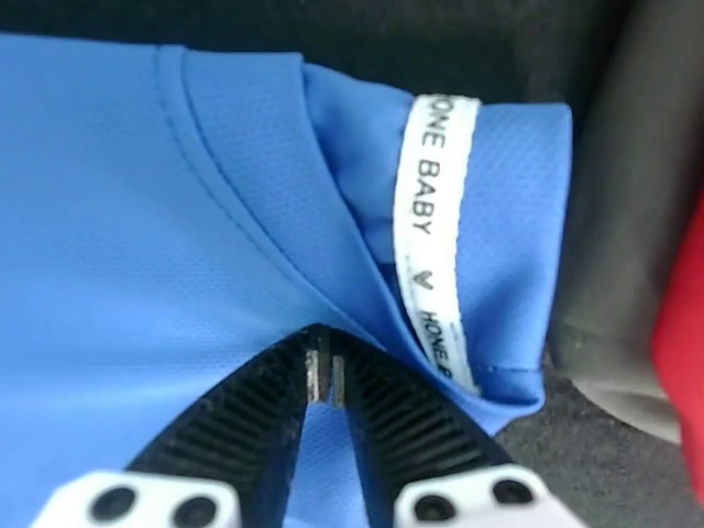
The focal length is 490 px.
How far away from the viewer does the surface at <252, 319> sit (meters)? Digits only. 0.127
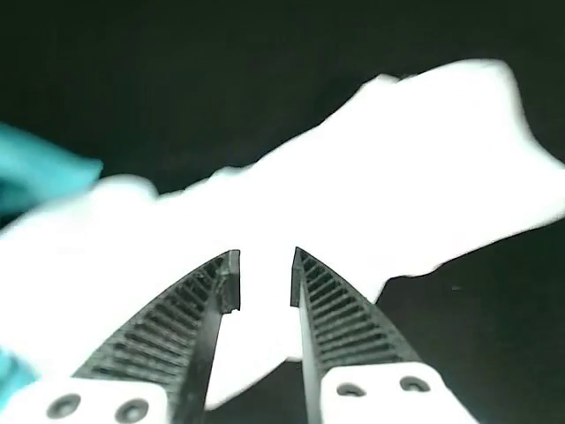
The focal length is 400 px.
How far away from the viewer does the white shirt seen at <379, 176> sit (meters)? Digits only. 0.235
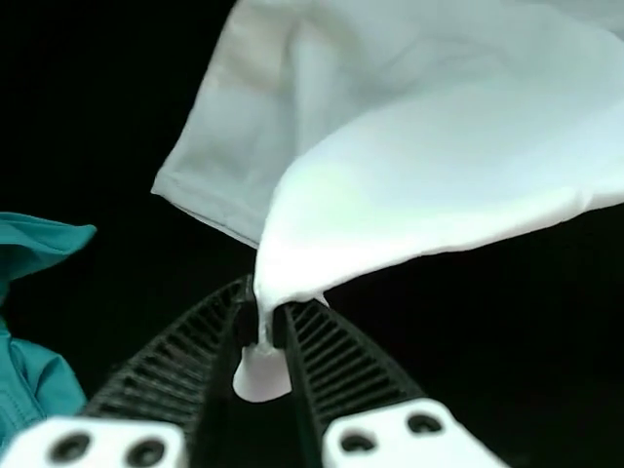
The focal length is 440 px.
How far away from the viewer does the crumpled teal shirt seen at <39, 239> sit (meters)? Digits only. 0.268
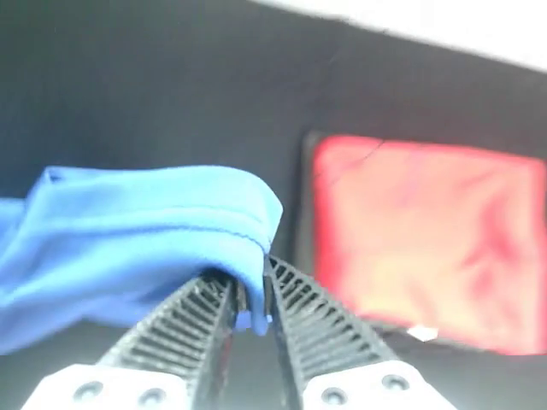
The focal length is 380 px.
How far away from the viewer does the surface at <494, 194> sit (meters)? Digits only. 0.306
